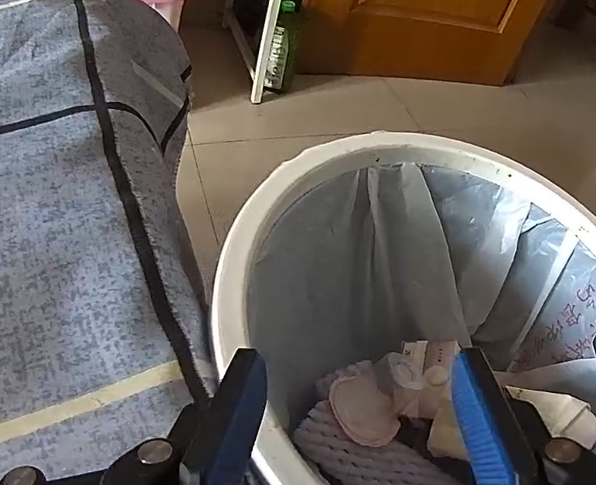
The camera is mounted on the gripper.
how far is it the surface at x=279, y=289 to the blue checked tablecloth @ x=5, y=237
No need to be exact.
13 centimeters
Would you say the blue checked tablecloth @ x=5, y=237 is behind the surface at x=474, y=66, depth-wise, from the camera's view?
no
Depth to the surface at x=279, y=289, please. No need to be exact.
23 centimeters
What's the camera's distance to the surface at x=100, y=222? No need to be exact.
18 centimeters
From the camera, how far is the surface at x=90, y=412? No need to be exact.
14 centimeters
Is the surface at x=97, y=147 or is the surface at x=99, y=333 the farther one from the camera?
the surface at x=97, y=147
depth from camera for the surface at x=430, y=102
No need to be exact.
130 centimeters
